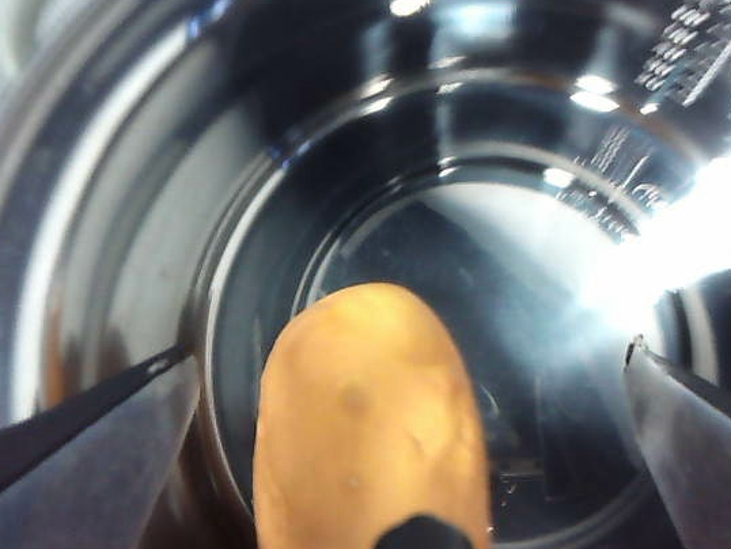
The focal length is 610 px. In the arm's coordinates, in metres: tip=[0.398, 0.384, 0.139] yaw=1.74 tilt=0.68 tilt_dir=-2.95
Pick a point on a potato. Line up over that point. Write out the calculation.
Potato: at (368, 427)
Where the gripper would land: (413, 364)
Gap right in the picture ≈ -0.010 m
Gap up in the picture ≈ -0.013 m
Picture right, in the arm's axes = (cos(yaw), sin(yaw)) = (cos(1.74), sin(1.74)) = (-0.168, 0.986)
Picture up, in the arm's axes = (-sin(yaw), cos(yaw)) = (-0.986, -0.168)
Move = gap right × picture right + gap up × picture up = -0.010 × (-0.168, 0.986) + (-0.013) × (-0.986, -0.168) = (0.014, -0.008) m
Goal = tip + move = (0.398, 0.384) + (0.014, -0.008) = (0.412, 0.376) m
Distance to move = √(0.014² + (-0.008)²) = 0.016 m
Lined up to begin with (within 0.02 m)? 0.016 < 0.02, so yes
